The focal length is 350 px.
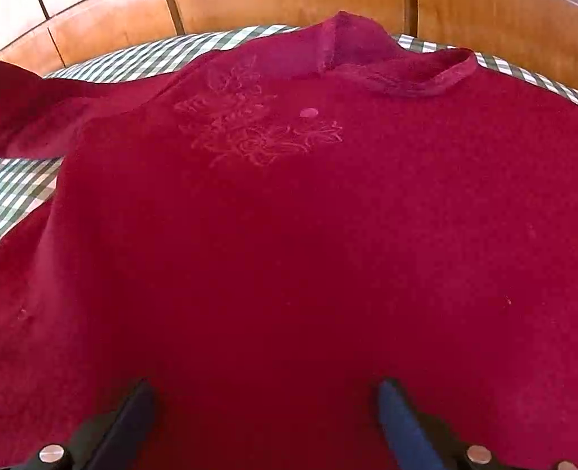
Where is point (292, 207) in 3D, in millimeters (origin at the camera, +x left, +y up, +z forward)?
(-2, 13, 165)

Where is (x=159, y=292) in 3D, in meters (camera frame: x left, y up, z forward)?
(0.054, -0.023, 0.136)

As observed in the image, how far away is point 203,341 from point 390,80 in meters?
0.223

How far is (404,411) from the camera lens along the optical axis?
8.5cm

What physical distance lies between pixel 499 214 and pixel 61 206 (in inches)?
9.13

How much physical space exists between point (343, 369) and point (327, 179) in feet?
0.323

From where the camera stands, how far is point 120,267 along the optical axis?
0.143m

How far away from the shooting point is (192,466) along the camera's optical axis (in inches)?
3.53

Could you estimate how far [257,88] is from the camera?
24.8cm

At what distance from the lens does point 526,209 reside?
15.2 cm

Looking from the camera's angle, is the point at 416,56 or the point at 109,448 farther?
the point at 416,56

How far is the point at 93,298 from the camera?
0.428 ft

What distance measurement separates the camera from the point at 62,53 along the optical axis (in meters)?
0.641

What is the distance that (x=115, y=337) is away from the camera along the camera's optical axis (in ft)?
0.397

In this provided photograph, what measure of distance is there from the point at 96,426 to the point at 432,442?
0.289ft

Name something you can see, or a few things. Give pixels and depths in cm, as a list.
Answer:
- dark red long-sleeved sweater (319,268): 14.1 cm

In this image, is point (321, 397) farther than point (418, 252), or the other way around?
point (418, 252)

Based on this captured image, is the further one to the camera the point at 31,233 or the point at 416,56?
the point at 416,56
